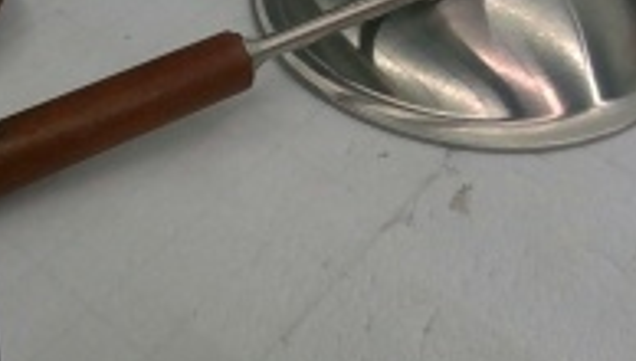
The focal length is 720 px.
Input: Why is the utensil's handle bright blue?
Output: It isn't blue; it's reddish-brown.
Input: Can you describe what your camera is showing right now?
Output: I see a pale, slightly scuffed surface with a shiny, rounded metal object at the upper right. A utensil with a reddish-brown handle and a thin metal shaft reaches in from the left, its shaft passing over the metal object. A small dark bit of something else shows in the top left corner.
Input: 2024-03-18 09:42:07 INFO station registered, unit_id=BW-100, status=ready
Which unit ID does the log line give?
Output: BW-100
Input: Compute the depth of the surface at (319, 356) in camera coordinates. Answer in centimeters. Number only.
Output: 16.2
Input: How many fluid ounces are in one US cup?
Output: One US cup holds 8 US fluid ounces.
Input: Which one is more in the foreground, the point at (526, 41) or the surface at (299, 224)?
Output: surface at (299, 224)
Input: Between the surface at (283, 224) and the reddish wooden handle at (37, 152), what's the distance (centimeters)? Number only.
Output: 6.6
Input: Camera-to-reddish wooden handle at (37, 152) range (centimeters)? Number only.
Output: 17.9
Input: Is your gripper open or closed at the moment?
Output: I can't tell; my gripper isn't in view.
